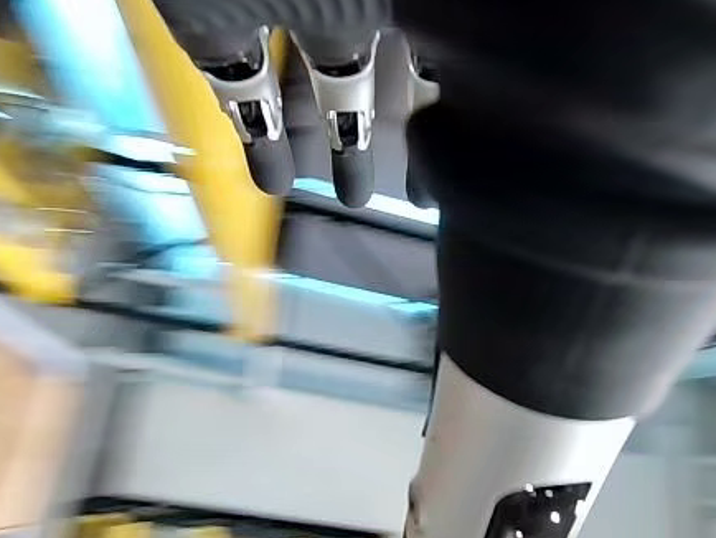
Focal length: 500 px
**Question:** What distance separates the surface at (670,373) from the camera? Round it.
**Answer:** 11 centimeters

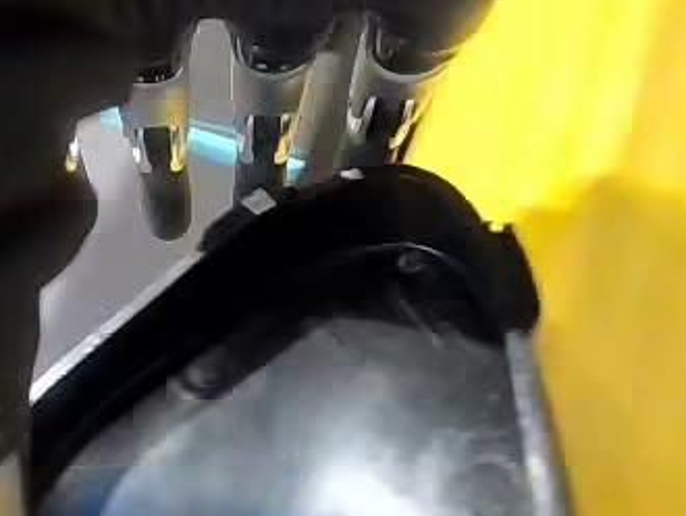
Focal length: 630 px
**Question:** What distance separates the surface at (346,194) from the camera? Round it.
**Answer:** 15 centimeters

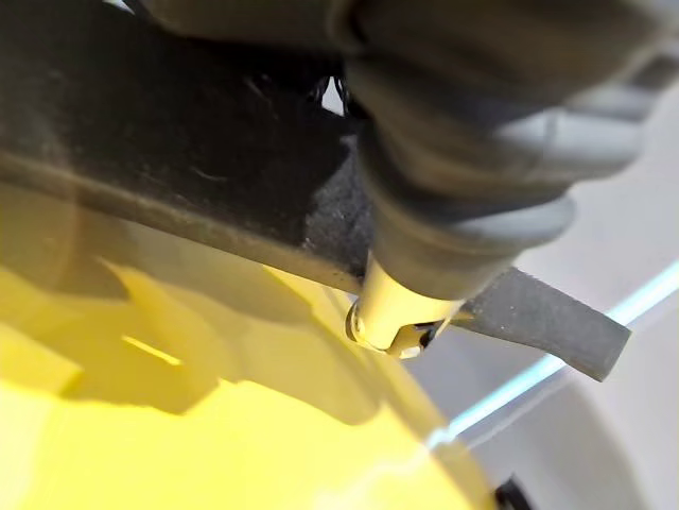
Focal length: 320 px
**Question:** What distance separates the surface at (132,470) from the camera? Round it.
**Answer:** 8 centimeters

